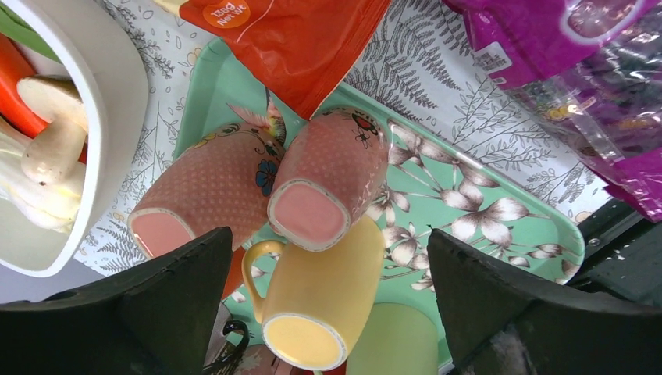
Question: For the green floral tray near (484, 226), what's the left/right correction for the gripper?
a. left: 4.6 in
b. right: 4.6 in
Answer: b

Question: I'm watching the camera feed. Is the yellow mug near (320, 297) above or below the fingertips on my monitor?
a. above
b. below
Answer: b

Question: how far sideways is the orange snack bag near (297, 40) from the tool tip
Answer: left: 0.7 in

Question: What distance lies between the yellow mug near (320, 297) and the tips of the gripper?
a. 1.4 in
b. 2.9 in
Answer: b

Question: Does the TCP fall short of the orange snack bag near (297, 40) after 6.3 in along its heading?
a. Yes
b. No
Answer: b

